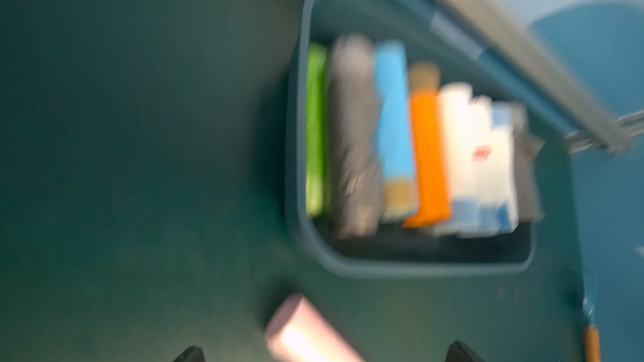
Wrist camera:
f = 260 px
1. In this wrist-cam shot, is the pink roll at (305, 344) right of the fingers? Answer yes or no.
no
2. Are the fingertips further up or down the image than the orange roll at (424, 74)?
The fingertips are further down in the image.
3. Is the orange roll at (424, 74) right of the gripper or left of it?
I'd say right.
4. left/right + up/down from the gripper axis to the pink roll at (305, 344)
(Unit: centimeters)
Aligning the claw with the pink roll at (305, 344) in the tool frame takes 1.3 centimeters to the left and 10.3 centimeters down.
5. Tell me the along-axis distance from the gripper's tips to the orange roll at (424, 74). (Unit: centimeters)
Still 22.5 centimeters.
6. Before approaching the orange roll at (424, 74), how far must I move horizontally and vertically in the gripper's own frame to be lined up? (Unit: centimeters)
It's 10.3 centimeters to the right and 7.7 centimeters up in the gripper's frame.
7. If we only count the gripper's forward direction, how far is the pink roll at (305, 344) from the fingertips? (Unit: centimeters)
7.8 centimeters.
